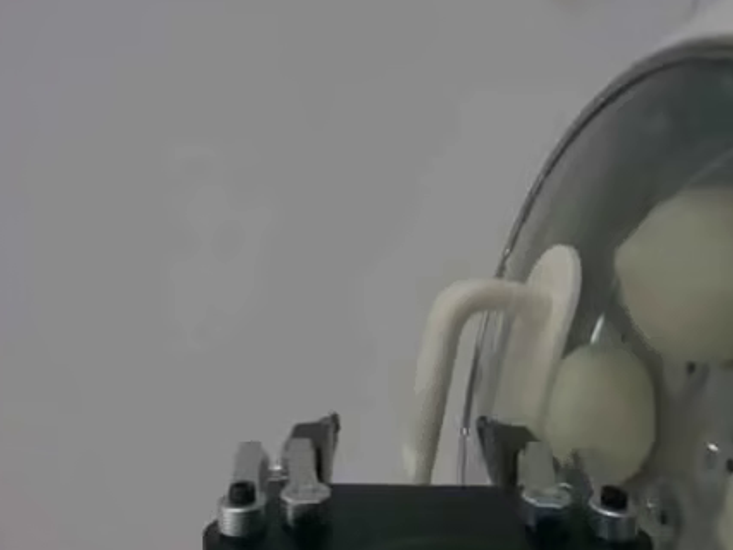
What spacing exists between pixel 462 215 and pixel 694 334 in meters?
0.333

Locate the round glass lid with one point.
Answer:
[526, 346]

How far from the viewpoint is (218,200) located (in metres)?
0.544

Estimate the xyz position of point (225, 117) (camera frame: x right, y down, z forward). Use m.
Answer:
(-0.131, -0.146, 0.537)

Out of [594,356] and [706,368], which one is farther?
[594,356]

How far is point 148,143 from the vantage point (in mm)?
541

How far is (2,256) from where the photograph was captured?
0.542m

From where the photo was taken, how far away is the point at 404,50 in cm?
54.0

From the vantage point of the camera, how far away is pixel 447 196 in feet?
1.809

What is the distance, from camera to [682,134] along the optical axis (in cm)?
24.9

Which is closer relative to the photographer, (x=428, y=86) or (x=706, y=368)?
(x=706, y=368)

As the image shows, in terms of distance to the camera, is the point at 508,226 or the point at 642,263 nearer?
the point at 642,263

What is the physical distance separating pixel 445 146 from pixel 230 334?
278 millimetres

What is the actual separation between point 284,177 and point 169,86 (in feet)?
0.442

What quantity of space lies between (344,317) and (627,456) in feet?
1.099

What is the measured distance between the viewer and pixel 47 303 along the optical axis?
54.8 centimetres

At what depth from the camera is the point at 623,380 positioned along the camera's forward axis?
0.287 metres

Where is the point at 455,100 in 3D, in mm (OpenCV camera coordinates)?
(86, -167, 546)
